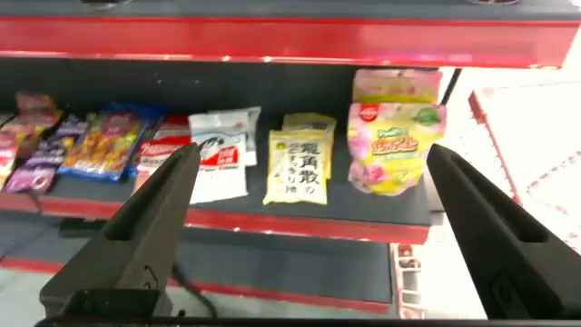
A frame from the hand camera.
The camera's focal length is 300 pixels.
[request] Does the yellow packet near (298, 167) surpass 160mm in width?
[reply] no
[request] which of the yellow packet near (298, 167) and the pink pouch near (398, 144) does the camera see from farther away
Answer in a sentence.
[reply] That's the yellow packet.
